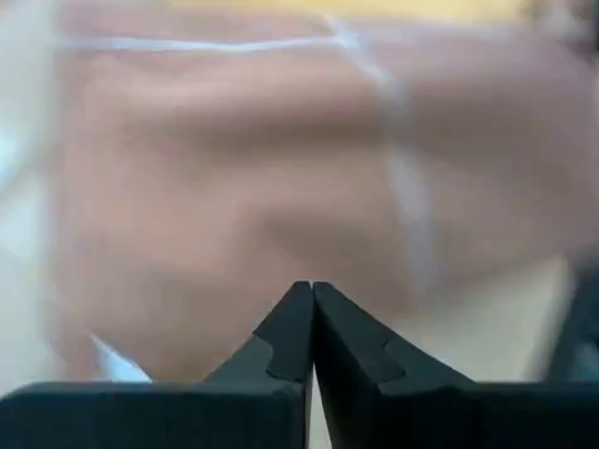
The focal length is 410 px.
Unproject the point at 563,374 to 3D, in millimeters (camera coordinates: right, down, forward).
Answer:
(140, 80, 221)

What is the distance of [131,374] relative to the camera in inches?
7.06

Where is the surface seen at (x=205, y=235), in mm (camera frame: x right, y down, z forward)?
(-49, 6, 207)

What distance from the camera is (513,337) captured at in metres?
0.224

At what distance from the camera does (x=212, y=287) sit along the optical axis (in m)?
0.198

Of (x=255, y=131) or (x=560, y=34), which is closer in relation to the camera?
(x=255, y=131)

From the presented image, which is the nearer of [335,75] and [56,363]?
[56,363]

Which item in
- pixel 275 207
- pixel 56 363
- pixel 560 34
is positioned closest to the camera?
pixel 56 363

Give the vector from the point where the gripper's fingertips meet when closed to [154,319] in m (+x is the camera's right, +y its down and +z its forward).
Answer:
(-0.073, 0.025, 0.078)

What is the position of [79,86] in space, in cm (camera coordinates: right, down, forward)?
(-12.8, -8.0, 22.7)

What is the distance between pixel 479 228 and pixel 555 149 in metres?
0.088

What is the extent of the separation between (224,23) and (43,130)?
132 millimetres

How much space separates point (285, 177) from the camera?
228 mm

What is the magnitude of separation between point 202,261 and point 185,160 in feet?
0.194

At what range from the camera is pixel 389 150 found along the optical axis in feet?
0.801

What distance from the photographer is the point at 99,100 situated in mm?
225

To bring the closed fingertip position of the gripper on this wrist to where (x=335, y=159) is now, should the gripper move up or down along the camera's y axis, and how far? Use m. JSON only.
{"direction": "up", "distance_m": 0.058}

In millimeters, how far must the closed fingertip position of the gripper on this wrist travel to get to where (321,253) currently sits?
106

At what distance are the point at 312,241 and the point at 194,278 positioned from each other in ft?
0.212

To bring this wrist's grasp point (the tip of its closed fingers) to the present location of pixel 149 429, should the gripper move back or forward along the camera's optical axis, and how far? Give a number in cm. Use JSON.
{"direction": "back", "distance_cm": 7.5}

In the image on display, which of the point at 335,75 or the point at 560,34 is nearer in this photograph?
the point at 335,75

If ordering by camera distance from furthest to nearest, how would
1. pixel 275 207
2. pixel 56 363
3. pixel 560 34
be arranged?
1. pixel 560 34
2. pixel 275 207
3. pixel 56 363

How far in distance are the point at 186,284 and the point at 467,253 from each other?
6.14 inches

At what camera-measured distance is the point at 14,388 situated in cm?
16.9

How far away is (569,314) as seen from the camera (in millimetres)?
235

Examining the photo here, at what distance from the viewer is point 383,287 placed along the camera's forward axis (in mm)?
215

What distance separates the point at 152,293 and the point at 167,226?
36 millimetres
